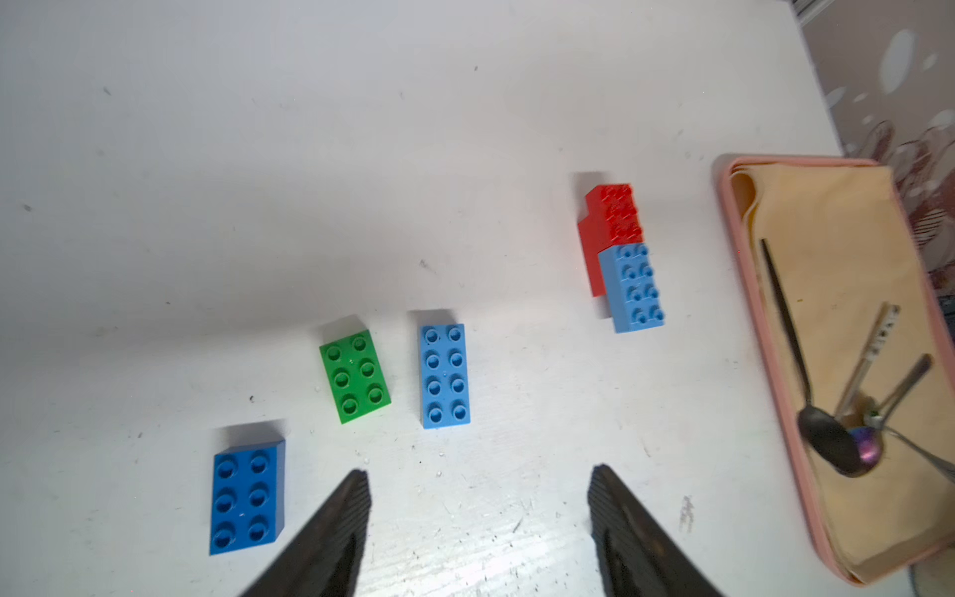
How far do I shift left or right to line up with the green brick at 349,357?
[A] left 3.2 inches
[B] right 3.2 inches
A
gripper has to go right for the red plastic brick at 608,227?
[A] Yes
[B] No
A
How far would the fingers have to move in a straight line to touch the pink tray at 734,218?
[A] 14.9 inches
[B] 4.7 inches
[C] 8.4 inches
A
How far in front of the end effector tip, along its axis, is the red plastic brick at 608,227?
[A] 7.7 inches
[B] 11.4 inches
A
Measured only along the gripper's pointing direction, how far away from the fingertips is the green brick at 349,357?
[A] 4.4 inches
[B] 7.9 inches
A
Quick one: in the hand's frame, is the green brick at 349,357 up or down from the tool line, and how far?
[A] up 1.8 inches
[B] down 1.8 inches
B
